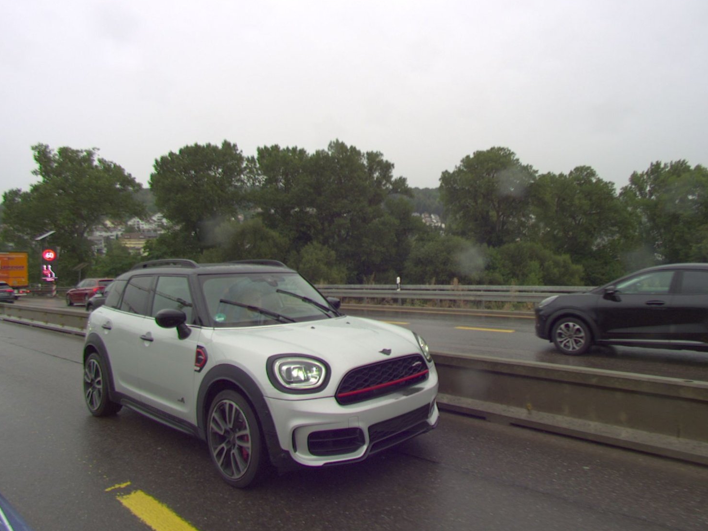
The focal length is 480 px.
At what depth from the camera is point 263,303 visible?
207 inches

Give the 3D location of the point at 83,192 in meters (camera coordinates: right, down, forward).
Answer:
(-41.56, -10.88, 76.38)

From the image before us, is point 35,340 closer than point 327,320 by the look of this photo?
No

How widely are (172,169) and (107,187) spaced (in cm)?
1012

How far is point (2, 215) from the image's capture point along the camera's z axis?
3098 inches

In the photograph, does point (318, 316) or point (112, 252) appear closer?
point (318, 316)

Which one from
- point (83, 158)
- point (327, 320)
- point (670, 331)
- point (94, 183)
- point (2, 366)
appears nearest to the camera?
point (327, 320)

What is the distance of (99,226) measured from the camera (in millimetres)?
79247

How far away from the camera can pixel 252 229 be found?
7666cm

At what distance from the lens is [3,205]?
79373mm

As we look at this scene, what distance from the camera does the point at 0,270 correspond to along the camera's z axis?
39.7 m

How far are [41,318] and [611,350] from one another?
15543 millimetres

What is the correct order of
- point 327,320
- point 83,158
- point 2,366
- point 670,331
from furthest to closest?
point 83,158 > point 2,366 > point 670,331 > point 327,320

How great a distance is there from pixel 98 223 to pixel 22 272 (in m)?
41.6

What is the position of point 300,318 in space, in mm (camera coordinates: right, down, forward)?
(-512, 495, 4697)

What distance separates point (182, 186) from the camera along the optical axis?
78515 millimetres

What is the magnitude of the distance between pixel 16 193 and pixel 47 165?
8179 millimetres

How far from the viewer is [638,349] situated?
7.34 meters

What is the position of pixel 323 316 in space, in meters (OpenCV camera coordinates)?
(-0.31, 0.51, 4.93)

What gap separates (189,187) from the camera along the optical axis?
3150 inches

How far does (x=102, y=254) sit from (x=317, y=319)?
3403 inches

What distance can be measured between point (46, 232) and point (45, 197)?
898 cm

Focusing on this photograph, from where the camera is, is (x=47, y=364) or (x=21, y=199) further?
(x=21, y=199)
